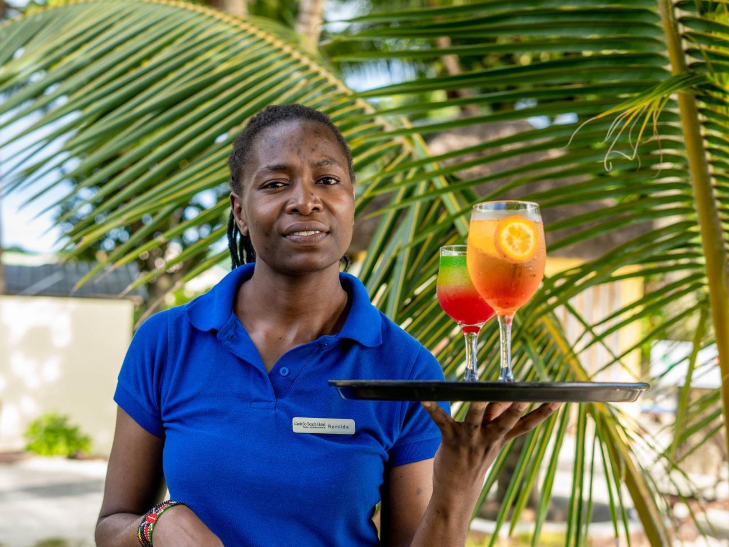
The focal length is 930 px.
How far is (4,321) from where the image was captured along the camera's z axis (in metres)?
13.1

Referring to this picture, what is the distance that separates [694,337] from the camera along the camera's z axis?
7.60 feet

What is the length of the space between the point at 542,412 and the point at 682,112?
93 cm

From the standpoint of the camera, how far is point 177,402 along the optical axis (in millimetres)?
1584

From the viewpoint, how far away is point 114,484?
1.60m

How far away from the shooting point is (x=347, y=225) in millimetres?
1578

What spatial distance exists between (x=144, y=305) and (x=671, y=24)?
33.9 ft

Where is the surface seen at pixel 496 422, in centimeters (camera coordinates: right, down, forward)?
(18, 20, 126)

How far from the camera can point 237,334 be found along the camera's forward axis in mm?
1625

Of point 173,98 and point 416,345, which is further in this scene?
point 173,98

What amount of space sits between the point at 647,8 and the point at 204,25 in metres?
1.29

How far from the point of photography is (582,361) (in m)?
9.08

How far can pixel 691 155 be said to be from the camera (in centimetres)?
196

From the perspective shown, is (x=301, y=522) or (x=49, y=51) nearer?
(x=301, y=522)

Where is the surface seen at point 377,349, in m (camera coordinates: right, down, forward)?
(0.02, 0.13, 1.64)

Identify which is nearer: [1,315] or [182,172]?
[182,172]

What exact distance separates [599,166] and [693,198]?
22 centimetres

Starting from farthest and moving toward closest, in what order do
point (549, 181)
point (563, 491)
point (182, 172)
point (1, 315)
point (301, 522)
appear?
point (1, 315), point (563, 491), point (549, 181), point (182, 172), point (301, 522)

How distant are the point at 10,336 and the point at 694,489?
1233cm

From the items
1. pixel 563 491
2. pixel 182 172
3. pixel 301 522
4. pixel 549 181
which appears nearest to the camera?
pixel 301 522

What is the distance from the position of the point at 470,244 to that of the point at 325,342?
0.34 meters

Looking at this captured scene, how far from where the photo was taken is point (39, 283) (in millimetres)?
16166

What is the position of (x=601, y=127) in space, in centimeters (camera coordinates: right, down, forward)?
(50, -31, 196)
